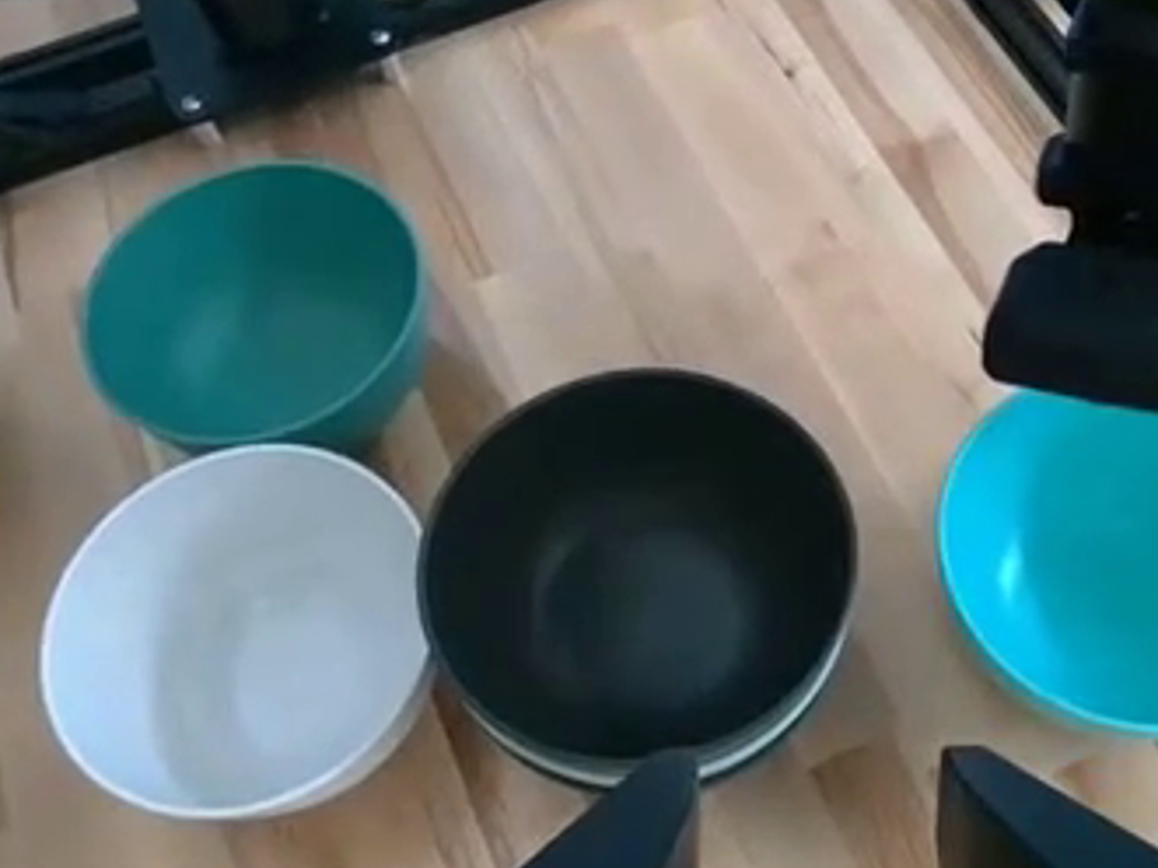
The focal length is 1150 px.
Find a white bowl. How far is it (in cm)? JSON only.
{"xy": [232, 631], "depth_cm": 48.9}
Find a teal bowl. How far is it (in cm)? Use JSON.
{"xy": [1142, 558], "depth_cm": 48.6}
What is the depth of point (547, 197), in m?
0.604
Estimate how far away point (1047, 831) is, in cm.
8.5
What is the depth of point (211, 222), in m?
0.533
